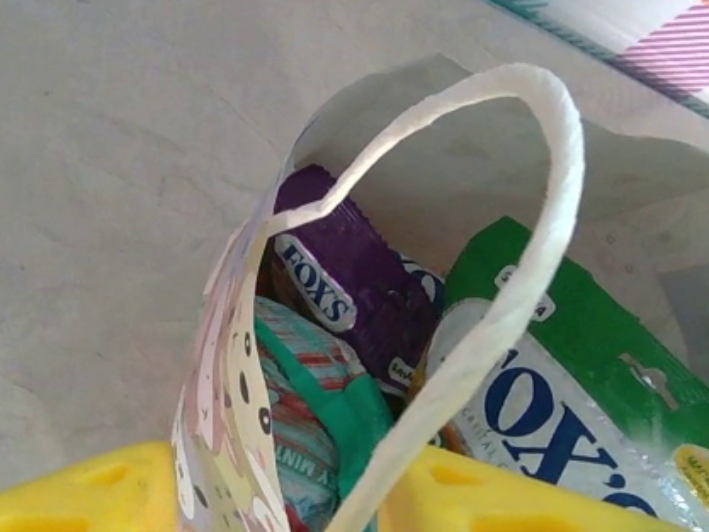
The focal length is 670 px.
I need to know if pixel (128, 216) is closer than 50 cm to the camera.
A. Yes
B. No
A
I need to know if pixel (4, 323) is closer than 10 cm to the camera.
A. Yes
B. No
B
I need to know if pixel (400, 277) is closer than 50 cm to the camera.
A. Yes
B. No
A
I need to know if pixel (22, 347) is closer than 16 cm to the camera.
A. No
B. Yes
A
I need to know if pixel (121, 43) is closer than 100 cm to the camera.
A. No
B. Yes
B
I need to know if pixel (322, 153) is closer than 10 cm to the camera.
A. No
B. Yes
A
